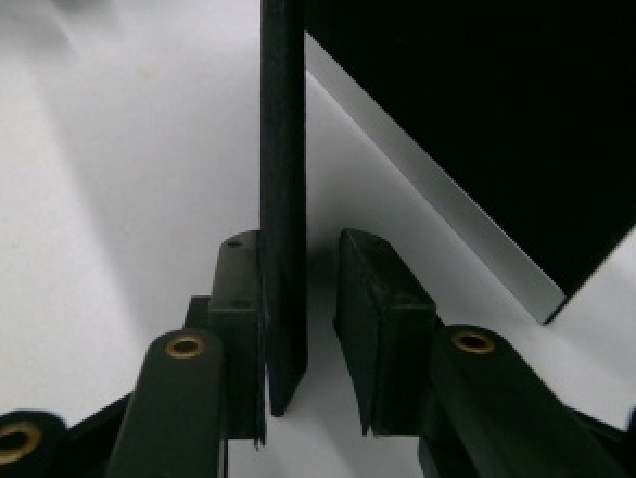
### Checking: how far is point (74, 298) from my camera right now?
15.0 centimetres

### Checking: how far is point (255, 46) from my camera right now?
21.6 centimetres

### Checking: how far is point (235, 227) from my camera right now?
16.5 centimetres

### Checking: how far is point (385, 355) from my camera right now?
7.7 centimetres

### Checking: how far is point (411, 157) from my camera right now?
17.0 centimetres

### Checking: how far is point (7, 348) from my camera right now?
14.0 centimetres

